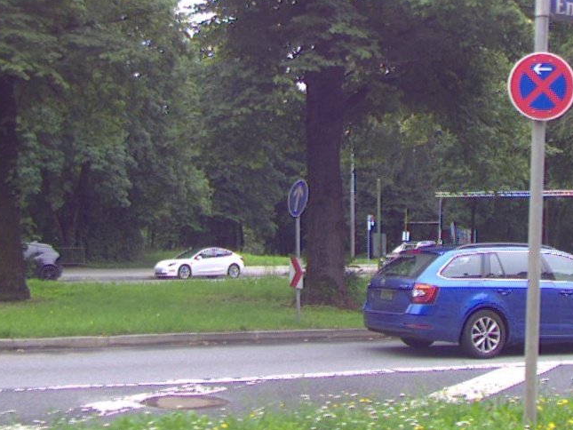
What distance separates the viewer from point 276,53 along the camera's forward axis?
15939 millimetres

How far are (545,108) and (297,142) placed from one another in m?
15.3

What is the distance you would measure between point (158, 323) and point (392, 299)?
3988mm

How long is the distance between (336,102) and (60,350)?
9.00 meters

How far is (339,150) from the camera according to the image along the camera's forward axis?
74.1 ft

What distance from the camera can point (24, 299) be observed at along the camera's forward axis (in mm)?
16979

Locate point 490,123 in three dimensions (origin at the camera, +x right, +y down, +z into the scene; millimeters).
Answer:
(3853, -1672, 16910)

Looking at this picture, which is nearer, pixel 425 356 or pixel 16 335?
pixel 425 356

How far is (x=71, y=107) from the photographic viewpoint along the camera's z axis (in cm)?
1986

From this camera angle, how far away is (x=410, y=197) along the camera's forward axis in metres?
74.6

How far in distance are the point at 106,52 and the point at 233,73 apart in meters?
2.42

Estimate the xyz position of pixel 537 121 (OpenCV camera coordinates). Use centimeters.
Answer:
(159, -57, 568)

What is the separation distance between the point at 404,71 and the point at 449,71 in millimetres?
3696

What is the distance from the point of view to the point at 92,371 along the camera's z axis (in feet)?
30.2

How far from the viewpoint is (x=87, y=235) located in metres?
46.9

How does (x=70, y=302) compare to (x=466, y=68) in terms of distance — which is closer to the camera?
(x=70, y=302)

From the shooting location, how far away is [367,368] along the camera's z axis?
382 inches

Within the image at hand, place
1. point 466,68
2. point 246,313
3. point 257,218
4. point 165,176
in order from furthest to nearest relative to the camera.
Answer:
point 257,218 > point 165,176 > point 466,68 > point 246,313

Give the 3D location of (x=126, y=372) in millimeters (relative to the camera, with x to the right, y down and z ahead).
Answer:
(-1710, 1614, 9231)

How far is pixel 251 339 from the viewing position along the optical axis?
40.9 feet

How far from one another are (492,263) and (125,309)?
5857 millimetres

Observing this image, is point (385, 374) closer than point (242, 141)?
Yes

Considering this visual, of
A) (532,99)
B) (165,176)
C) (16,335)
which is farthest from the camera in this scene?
(165,176)
